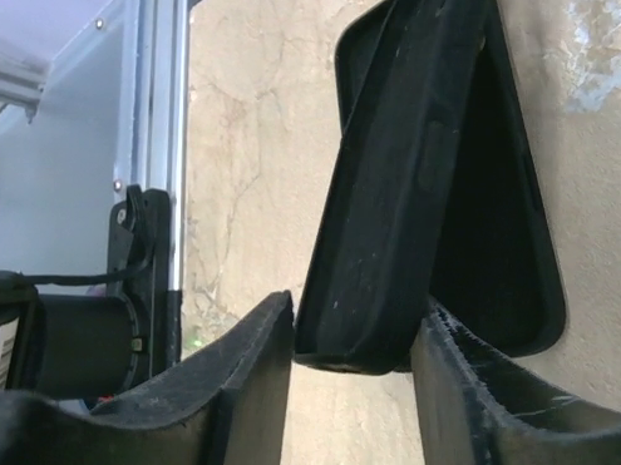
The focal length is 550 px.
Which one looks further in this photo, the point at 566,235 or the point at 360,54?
the point at 360,54

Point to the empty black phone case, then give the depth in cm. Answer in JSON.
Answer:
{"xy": [397, 178], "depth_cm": 13.2}

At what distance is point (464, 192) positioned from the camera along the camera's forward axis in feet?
0.64

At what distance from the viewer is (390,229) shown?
0.12 m

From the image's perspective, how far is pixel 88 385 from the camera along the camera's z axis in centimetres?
31.9

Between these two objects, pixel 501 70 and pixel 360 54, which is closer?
pixel 501 70

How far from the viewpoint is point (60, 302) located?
31.9cm

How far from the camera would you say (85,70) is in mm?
507

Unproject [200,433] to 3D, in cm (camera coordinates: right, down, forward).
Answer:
(-1.3, 2.3, 6.3)

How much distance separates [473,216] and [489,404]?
12.8 cm

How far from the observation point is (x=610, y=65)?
16.5 centimetres

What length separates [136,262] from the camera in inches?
13.95

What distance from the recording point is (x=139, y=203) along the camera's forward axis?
0.36 metres

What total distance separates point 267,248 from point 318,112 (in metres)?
0.07

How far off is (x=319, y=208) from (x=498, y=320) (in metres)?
0.11

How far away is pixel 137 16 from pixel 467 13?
1.179 ft

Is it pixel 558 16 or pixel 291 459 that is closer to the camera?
pixel 558 16

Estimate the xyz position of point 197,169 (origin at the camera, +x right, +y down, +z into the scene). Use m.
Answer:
(-0.070, -0.039, 0.347)
